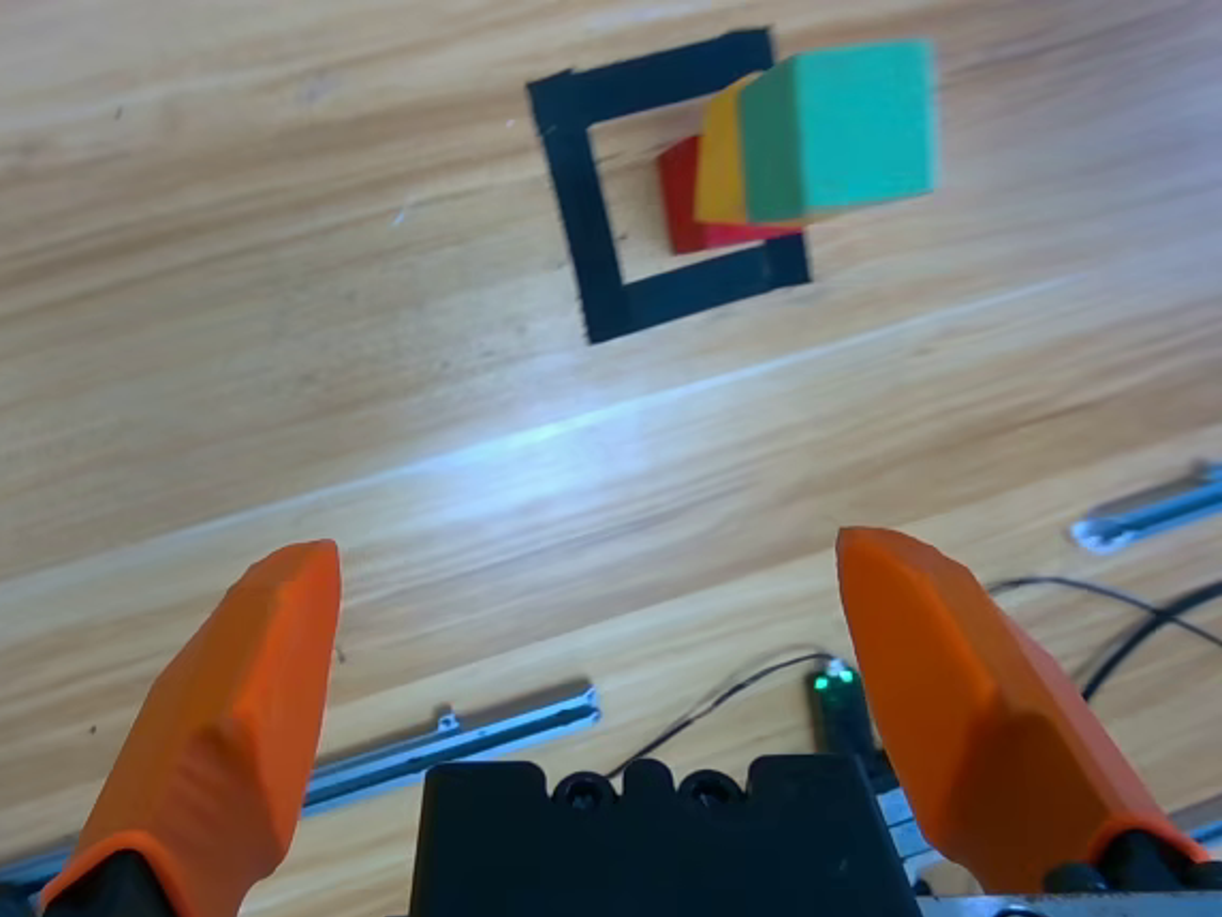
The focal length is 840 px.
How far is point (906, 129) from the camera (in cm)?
23.0
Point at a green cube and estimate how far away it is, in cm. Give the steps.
Pixel: (836, 122)
Edges: (743, 138), (935, 124)
Size in pixels = √((935 − 743)² + (138 − 124)²) = 193 px
Real size ≈ 5.4 cm
Depth = focal length × real size / size in pixels = 840 × 5.4 / 193 = 23.5 cm
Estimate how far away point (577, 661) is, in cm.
37.6
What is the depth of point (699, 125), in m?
0.336
